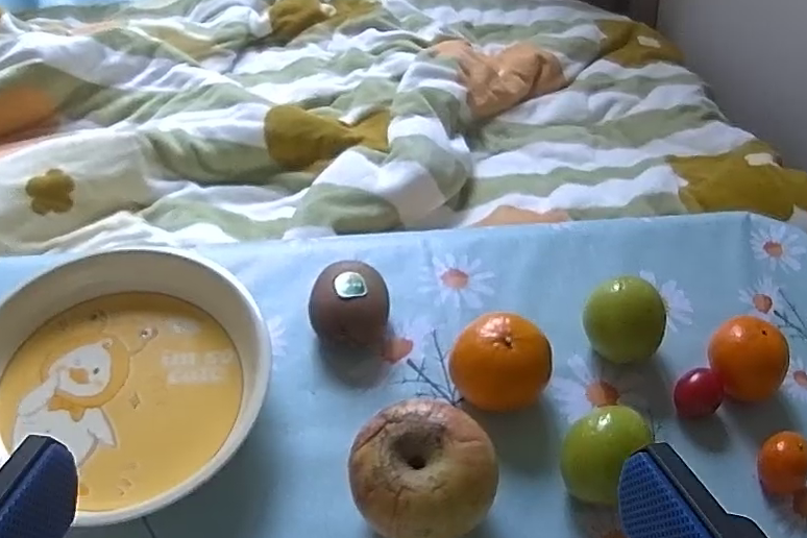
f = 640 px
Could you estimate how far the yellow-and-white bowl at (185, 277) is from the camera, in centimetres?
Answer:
roughly 42 centimetres
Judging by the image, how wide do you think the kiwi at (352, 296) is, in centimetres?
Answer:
roughly 5 centimetres
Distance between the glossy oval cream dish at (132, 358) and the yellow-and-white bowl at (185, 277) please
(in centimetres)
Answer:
roughly 6 centimetres
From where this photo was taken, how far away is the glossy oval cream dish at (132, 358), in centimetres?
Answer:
roughly 39 centimetres
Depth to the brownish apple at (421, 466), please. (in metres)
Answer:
roughly 0.29 metres
